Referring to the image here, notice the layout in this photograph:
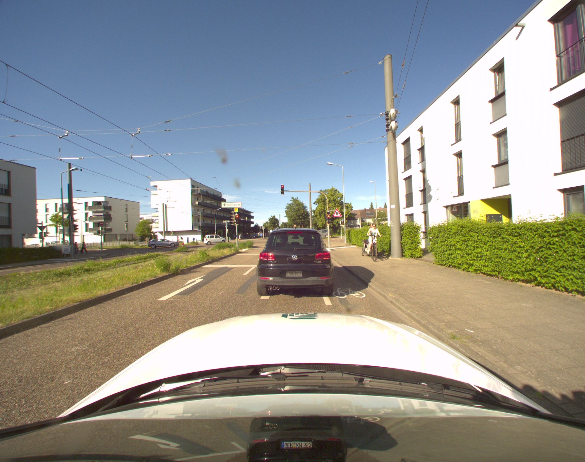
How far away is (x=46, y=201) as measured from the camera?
59862 millimetres

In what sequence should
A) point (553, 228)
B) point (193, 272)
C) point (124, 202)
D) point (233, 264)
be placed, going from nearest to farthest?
point (553, 228), point (193, 272), point (233, 264), point (124, 202)

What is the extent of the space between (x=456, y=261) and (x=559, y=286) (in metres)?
2.78

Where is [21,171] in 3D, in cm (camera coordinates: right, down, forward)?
(-2642, -556, 2103)

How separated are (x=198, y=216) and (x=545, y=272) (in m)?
62.9

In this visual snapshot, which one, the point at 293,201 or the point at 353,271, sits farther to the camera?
the point at 293,201

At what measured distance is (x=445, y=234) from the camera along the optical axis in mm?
7574

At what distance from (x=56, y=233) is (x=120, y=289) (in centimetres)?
8154

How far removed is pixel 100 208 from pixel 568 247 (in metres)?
79.0

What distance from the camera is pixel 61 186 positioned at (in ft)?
71.1

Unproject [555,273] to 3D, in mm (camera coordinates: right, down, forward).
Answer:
(5394, 909, 4559)

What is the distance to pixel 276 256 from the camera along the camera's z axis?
4693 millimetres

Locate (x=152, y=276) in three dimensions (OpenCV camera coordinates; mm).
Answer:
(-4774, 1533, 7242)

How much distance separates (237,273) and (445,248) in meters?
7.54

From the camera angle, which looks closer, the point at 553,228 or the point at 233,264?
the point at 553,228

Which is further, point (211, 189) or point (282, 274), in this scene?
point (211, 189)

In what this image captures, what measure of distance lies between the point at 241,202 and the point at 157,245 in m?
21.6

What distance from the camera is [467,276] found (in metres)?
6.10

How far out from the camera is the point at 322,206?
4932cm

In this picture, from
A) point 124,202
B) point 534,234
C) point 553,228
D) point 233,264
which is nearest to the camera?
point 553,228

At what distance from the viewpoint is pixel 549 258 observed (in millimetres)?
4550

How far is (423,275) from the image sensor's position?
21.3 feet

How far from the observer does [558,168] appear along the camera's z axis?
7.38m
